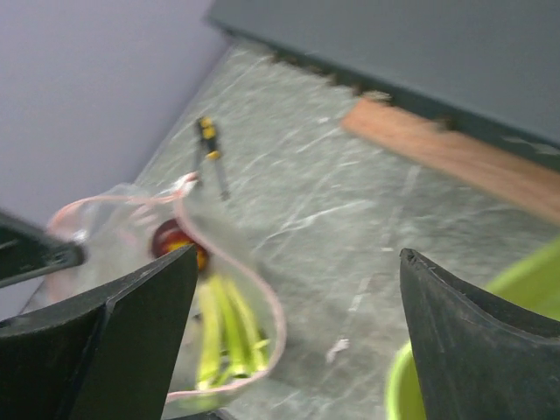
Question: what depth is the yellow-handled screwdriver at (211, 144) at
A. 69.7 cm
B. 129.8 cm
Answer: A

Question: What's the distance between the spot at pixel (343, 164) and the yellow-handled screwdriver at (211, 144)?
A. 16.3 cm
B. 26.4 cm
Answer: B

Question: I want to know how far the spot at pixel (343, 164) is from the camera.
A. 247.6 cm
B. 26.3 cm
C. 55.5 cm
D. 117.2 cm
Answer: C

Question: Give the 3D distance separating the spot at pixel (64, 101) and the spot at pixel (262, 66).
A. 20.0 cm
B. 36.6 cm
Answer: B

Question: Need to know how much deeper the spot at pixel (64, 101) is than the spot at pixel (339, 31).
A. 94.0 cm
B. 43.9 cm
Answer: B

Question: Give the depth of the spot at pixel (531, 62) relative to the camera.
A. 11.7 cm
B. 17.4 cm
C. 5.2 cm
D. 7.8 cm
Answer: B

Question: Answer this for the image: the spot at pixel (461, 388) closer to the camera than the spot at pixel (535, 145)?
A. No
B. Yes
Answer: B

